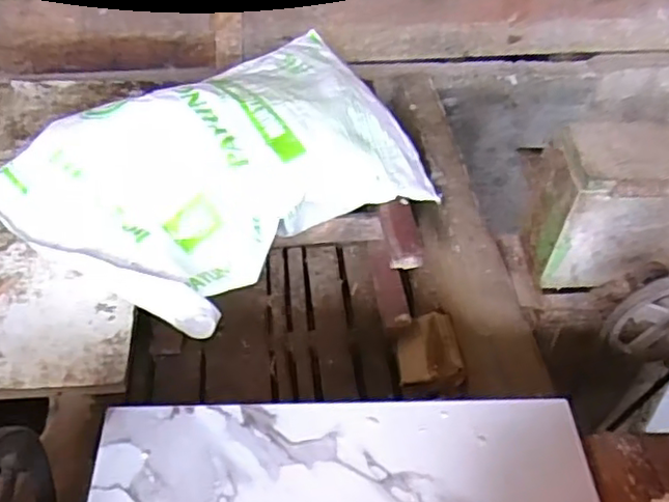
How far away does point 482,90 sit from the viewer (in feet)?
5.528

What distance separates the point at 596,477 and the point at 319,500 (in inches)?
11.38

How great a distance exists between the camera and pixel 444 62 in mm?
1671

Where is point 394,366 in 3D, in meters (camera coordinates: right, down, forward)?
(0.110, 0.211, 1.234)

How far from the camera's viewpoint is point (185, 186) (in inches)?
42.56

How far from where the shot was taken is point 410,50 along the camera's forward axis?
1.637 metres

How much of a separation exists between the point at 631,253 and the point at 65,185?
88.6cm

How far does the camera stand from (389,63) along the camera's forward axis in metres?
1.661

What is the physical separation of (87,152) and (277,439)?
60.6 centimetres

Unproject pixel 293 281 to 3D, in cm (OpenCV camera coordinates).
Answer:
(-8.3, 6.1, 135.8)

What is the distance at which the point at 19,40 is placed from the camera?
1.450 metres

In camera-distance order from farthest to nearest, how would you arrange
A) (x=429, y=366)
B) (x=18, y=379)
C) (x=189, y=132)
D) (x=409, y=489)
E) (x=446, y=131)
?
(x=446, y=131), (x=429, y=366), (x=189, y=132), (x=18, y=379), (x=409, y=489)

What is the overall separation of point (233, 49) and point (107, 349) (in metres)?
0.817

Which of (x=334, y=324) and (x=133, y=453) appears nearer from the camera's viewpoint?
(x=133, y=453)

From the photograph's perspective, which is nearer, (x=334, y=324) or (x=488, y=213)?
(x=334, y=324)

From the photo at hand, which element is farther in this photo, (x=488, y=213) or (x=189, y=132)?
(x=488, y=213)

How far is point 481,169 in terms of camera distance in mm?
1943

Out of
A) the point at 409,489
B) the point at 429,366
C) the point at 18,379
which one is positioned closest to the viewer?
the point at 409,489

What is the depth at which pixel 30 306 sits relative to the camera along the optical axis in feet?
3.505

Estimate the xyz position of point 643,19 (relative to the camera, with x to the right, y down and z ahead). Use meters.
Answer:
(0.769, -0.577, 1.683)

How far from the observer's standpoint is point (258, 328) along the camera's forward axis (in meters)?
1.273

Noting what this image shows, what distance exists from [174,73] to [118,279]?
26.37 inches

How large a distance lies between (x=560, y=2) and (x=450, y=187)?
0.640 m
